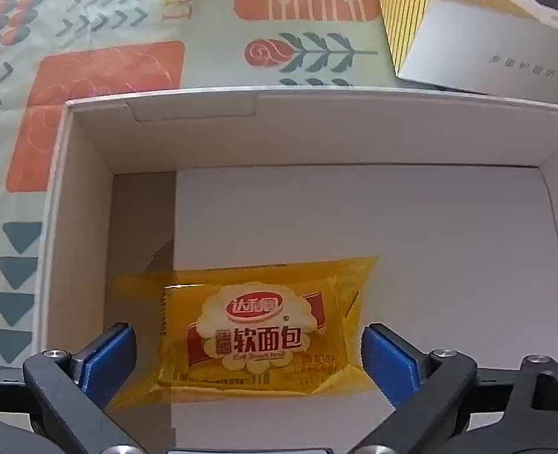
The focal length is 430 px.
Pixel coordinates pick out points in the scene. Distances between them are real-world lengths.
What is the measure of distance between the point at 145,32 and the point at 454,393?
26.2 cm

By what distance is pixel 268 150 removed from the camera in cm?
19.8

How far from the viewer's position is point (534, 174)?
0.22 metres

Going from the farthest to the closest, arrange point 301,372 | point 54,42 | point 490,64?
point 54,42 → point 490,64 → point 301,372

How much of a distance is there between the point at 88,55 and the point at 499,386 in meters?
0.28

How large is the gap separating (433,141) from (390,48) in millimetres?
88

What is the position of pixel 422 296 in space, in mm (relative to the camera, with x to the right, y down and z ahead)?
(68, 33, 195)

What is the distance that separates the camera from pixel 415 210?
20.7 cm

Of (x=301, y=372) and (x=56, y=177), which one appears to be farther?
(x=301, y=372)

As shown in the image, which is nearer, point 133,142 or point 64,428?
point 64,428

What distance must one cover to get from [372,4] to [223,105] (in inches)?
6.78

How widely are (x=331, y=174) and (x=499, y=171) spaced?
97mm

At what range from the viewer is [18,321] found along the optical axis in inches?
7.43

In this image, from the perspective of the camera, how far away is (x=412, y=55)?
0.22m

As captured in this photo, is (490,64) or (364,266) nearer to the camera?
(364,266)

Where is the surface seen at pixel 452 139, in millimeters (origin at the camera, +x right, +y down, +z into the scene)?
(84, -42, 194)

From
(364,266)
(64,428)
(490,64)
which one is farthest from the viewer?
(490,64)

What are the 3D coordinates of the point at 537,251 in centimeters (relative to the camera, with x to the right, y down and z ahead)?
(14.0, 1.3, 20.4)

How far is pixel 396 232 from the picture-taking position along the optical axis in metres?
0.20

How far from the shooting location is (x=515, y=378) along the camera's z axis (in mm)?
88

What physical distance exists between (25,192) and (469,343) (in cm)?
24.6

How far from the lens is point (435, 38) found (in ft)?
0.67

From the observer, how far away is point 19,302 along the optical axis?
19.2 centimetres
